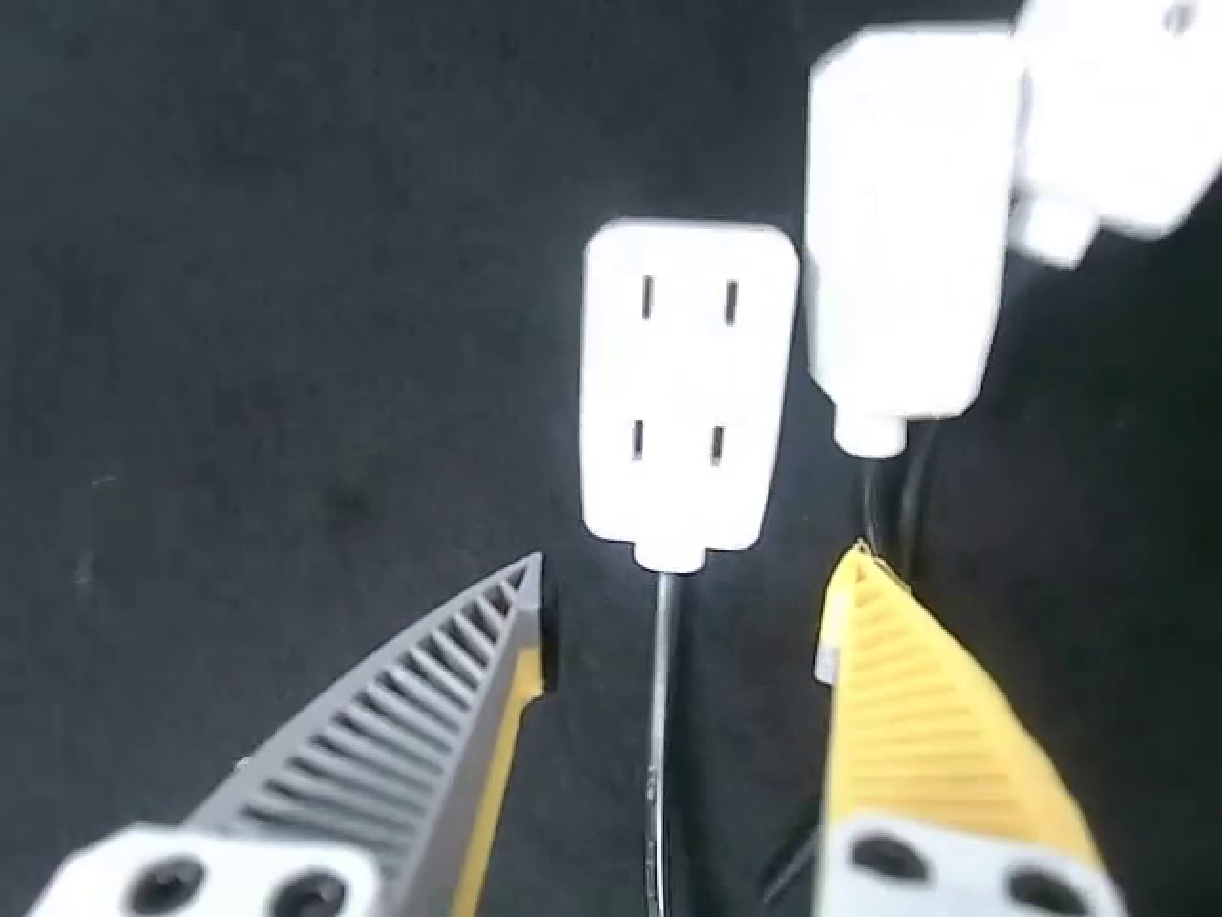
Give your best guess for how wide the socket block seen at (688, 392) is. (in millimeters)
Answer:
28 millimeters.
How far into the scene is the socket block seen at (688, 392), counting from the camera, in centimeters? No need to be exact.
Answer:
12 centimeters.
